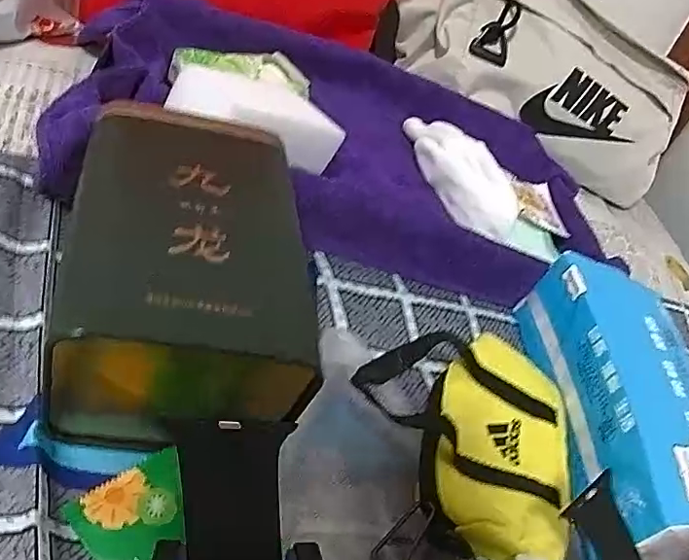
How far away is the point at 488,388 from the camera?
0.837ft

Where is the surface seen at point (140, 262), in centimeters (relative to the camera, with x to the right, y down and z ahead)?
(-5.8, -0.6, 16.6)

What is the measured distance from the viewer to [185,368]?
160 mm

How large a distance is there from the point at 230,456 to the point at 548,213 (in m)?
0.358

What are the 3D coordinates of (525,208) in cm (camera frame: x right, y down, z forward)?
(12.6, -5.3, 40.3)

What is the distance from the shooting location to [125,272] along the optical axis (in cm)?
16.0

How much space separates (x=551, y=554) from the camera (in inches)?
7.87

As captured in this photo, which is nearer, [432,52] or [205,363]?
[205,363]

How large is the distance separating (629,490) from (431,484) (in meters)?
0.100

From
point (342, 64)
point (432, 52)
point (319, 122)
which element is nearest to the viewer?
point (319, 122)

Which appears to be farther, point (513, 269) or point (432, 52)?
point (432, 52)

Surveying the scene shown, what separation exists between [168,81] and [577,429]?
0.297 m

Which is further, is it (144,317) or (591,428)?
(591,428)

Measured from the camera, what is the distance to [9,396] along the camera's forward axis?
17.7cm

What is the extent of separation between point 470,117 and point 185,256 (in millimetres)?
361

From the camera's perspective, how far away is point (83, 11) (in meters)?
0.386

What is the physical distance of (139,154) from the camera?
0.200 metres

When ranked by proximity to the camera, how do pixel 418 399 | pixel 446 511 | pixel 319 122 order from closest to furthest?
pixel 446 511 → pixel 418 399 → pixel 319 122

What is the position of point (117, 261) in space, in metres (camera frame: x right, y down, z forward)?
(-0.064, -0.007, 0.162)

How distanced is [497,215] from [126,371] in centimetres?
26.6

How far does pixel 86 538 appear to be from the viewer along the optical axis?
154 mm

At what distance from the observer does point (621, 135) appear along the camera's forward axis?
53.4cm

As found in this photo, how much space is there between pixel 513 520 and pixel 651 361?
125 mm
